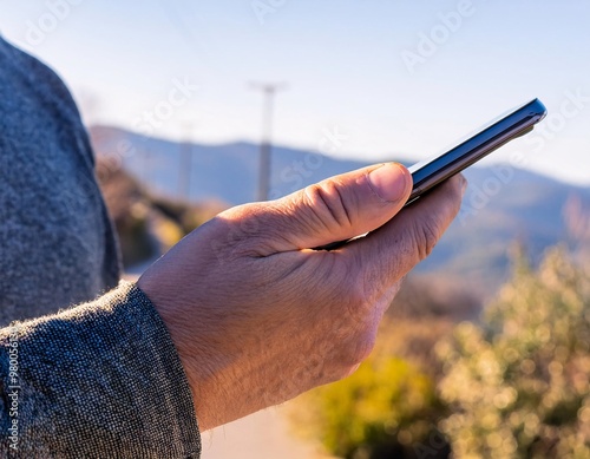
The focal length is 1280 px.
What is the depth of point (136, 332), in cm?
46.8
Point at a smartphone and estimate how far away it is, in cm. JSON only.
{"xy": [470, 151], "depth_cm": 56.3}
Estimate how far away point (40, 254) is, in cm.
63.1
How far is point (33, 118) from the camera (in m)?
0.666
